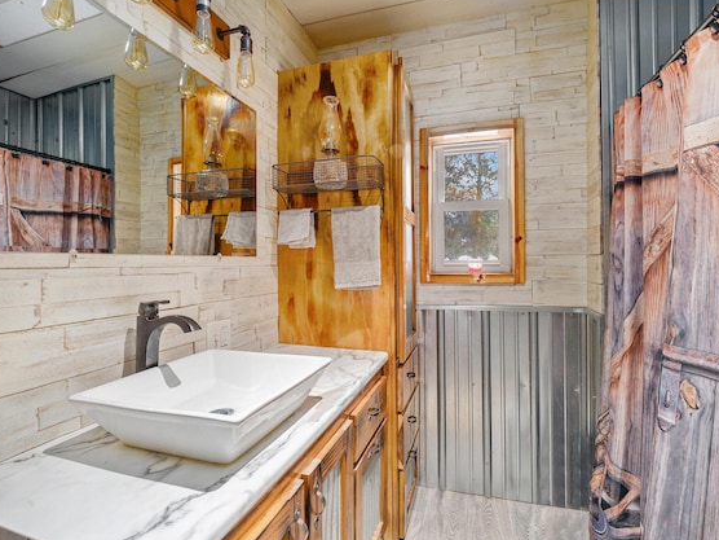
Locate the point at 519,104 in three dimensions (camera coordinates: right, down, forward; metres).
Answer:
(0.90, -0.92, 1.97)

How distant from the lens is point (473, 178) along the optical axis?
2141mm

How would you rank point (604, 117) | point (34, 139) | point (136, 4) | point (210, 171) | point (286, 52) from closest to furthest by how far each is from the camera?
point (34, 139) < point (136, 4) < point (210, 171) < point (604, 117) < point (286, 52)

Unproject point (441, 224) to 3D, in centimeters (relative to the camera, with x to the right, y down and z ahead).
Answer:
(51, -28, 218)

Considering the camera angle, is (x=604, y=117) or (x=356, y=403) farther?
(x=604, y=117)

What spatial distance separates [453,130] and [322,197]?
3.03 feet

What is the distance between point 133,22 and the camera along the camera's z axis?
1.07 meters

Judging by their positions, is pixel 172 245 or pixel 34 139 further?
pixel 172 245

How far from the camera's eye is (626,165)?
52.3 inches

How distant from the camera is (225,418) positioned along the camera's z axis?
0.64 m

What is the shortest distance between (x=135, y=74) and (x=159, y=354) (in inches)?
32.7

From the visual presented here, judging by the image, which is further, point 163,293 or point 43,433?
point 163,293

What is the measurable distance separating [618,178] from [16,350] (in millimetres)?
1951

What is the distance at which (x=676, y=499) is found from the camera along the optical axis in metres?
0.89

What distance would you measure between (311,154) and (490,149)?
1.09 m

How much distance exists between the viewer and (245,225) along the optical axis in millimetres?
1535

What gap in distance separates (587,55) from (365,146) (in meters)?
1.32

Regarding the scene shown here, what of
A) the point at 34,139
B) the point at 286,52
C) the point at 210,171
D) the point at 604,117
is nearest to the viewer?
the point at 34,139

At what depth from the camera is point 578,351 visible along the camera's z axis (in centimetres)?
186

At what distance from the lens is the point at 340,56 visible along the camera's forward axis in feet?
7.54

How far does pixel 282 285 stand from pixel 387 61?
116 cm

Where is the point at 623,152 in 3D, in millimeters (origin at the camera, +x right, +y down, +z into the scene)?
(1030, -457, 1351)

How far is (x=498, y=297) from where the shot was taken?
6.53ft
